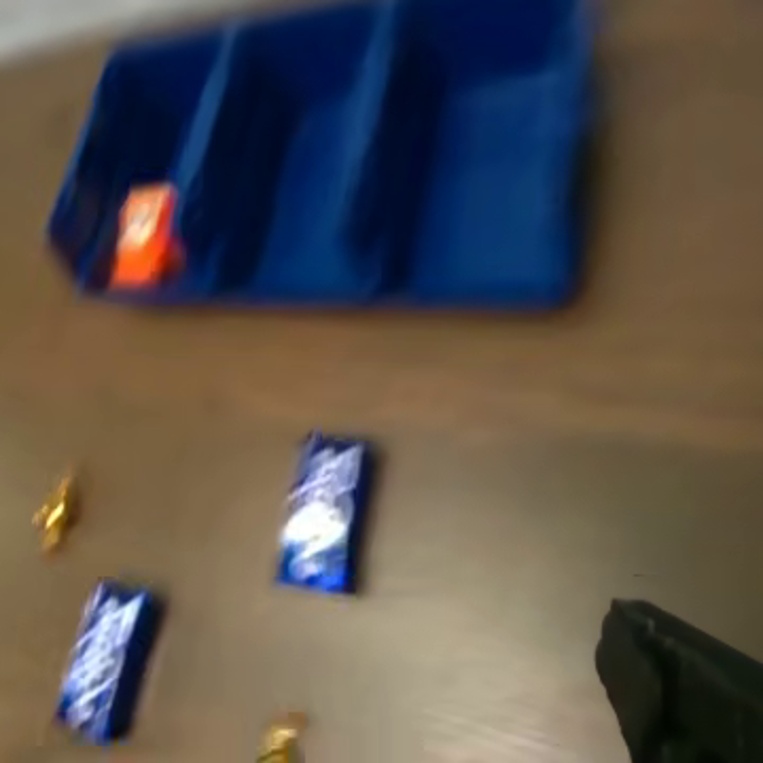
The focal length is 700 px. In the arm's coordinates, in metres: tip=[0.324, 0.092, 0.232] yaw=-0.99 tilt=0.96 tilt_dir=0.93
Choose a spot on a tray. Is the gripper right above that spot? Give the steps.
Tray: at (480, 147)
Spot straight below the gripper: (527, 654)
Error right in the picture ≈ 0.003 m
Error up in the picture ≈ 0.269 m
Picture right, in the arm's axes = (cos(yaw), sin(yaw)) = (cos(-0.99), sin(-0.99)) = (0.549, -0.836)
Picture up, in the arm's axes = (-sin(yaw), cos(yaw)) = (0.836, 0.549)
Move = error right × picture right + error up × picture up = 0.003 × (0.549, -0.836) + 0.269 × (0.836, 0.549) = (0.227, 0.145) m
Target = tip + move = (0.324, 0.092) + (0.227, 0.145) = (0.551, 0.237) m
Length of the move = √(0.227² + 0.145²) = 0.269 m
Lined up (within 0.02 m)? 0.269 ≥ 0.02, so no
